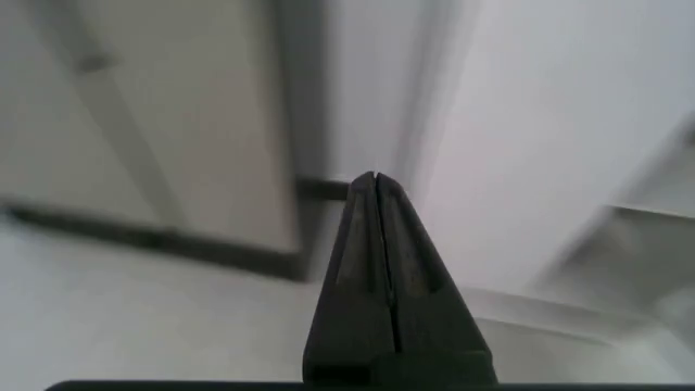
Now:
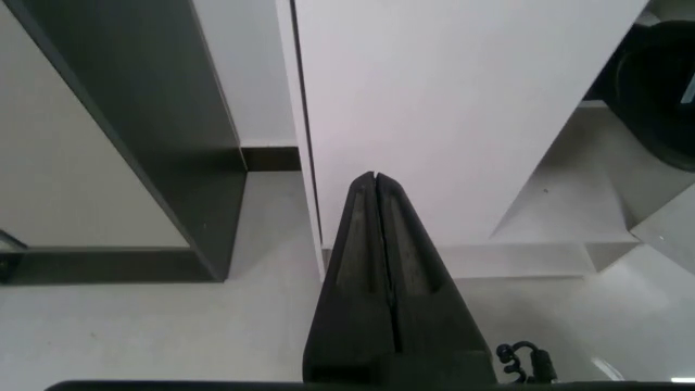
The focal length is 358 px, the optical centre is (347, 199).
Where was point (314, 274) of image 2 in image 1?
hidden
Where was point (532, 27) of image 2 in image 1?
[546, 209]
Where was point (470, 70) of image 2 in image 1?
[508, 223]
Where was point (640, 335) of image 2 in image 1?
out of view
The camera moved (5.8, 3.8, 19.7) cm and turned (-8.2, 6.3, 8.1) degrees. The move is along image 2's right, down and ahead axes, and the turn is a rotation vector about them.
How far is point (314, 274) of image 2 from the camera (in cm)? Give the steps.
In image 1: hidden, so can't triangulate
Depth ≈ 60.8 cm
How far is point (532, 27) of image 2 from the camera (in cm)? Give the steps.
In image 1: (546, 209)
Lens distortion: small
With the camera's turn undone = (546, 209) rotated by (8.2, -6.3, -8.1) degrees = (495, 134)
Parallax in y = 134 - 27 = 107 px
Pixels from centre = 134 - 199 = -65 px
Depth = (focal length * move down - pixels from centre * move ahead) / parallax = (358 * 3.8 - (-65) * 19.7) / 107 = (1360.4 - (-1280.5)) / 107 = 2640.9 / 107 = 24.7 cm
